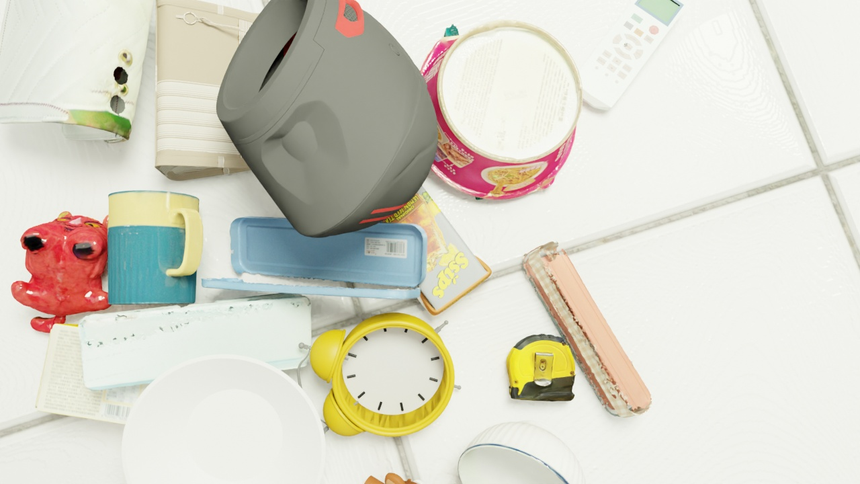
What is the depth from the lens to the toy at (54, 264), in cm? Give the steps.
Opposite edges: (61, 212), (61, 323)
Real size parallel to the image plane ≈ 11.2 cm
Size in the image = 323 − 212 = 111 px
Focal length ≈ 620 px
Depth = focal length × real size / size in the image = 620 × 11.2 / 111 = 62.6 cm
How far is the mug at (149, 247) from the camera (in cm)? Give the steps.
Opposite edges: (155, 190), (155, 304)
Real size parallel to the image plane ≈ 10.9 cm
Size in the image = 304 − 190 = 114 px
Depth = focal length × real size / size in the image = 620 × 10.9 / 114 = 59.3 cm
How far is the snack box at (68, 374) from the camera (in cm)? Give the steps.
Opposite edges: (44, 364), (145, 386)
Real size parallel to the image plane ≈ 10.1 cm
Size in the image = √((145 − 44)² + (386 − 364)²) = 103 px
Depth = focal length × real size / size in the image = 620 × 10.1 / 103 = 60.8 cm
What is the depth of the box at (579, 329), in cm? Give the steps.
Opposite edges: (535, 248), (635, 414)
Real size parallel to the image plane ≈ 19.3 cm
Size in the image = √((635 − 535)² + (414 − 248)²) = 194 px
Depth = focal length × real size / size in the image = 620 × 19.3 / 194 = 61.7 cm
